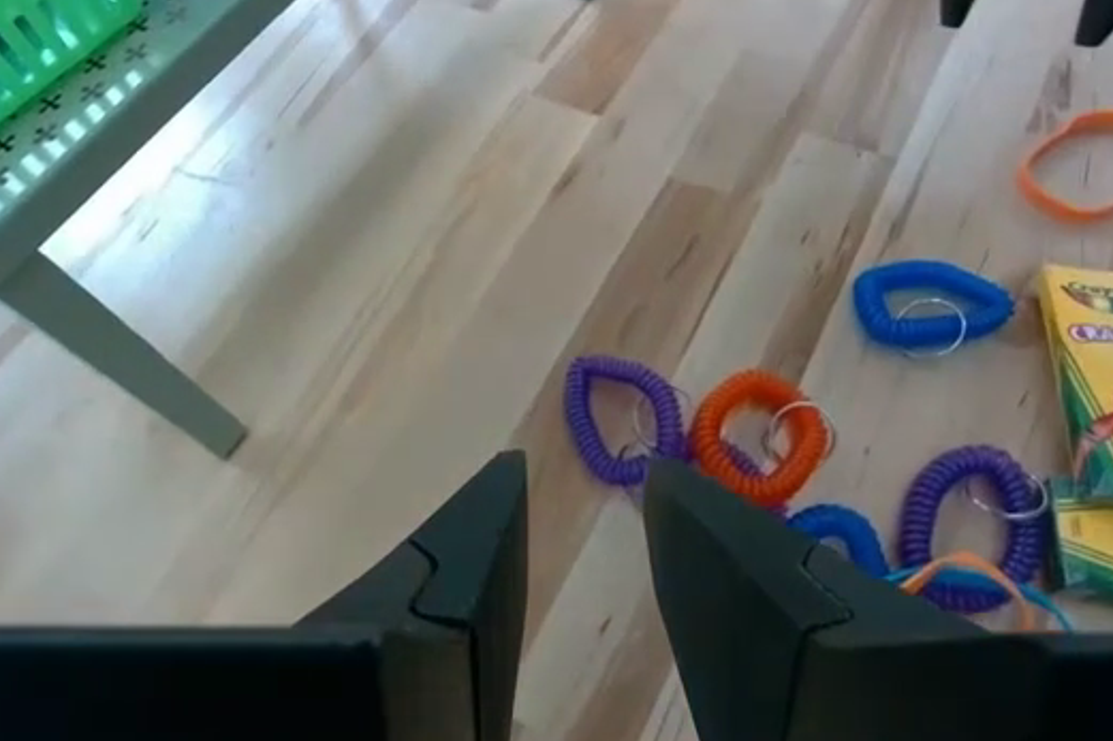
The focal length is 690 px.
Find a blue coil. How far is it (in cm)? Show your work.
Position in the image: (908, 276)
Endpoints: (855, 305), (1013, 305)
Size in pixels = 1013 - 855 = 158 px
Actual size: about 5.8 cm
Distance from the camera = focal length * actual size / size in pixels = 690 * 5.8 / 158 = 25.3 cm
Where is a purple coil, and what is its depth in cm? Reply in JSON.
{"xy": [975, 460], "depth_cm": 23.8}
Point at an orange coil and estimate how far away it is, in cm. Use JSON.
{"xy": [753, 387], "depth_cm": 25.9}
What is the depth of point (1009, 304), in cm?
26.2
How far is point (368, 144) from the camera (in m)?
0.35
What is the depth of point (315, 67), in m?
0.38
